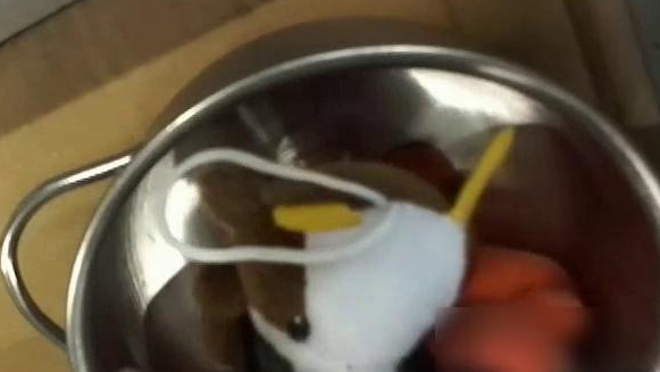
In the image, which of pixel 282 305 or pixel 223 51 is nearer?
pixel 282 305

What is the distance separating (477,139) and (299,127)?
0.036 metres

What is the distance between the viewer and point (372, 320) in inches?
5.24

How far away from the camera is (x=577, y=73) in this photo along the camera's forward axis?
20.3 cm

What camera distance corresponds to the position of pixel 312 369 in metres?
0.139

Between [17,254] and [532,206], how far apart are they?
0.432 feet

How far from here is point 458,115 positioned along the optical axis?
175mm

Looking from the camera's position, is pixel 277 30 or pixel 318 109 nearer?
pixel 318 109

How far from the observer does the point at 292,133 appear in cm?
17.5

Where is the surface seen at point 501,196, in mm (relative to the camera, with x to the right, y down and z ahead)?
(35, 3, 185)

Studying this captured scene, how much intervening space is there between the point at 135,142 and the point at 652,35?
11.7 centimetres

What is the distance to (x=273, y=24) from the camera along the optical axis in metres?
0.199

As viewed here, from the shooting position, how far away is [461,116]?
0.175 meters

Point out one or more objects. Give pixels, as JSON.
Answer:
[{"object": "steel pot", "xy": [489, 105]}]

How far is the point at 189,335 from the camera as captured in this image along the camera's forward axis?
7.48 inches

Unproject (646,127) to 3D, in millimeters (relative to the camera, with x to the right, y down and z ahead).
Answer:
(70, -12, 203)

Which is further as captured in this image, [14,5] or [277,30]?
[277,30]
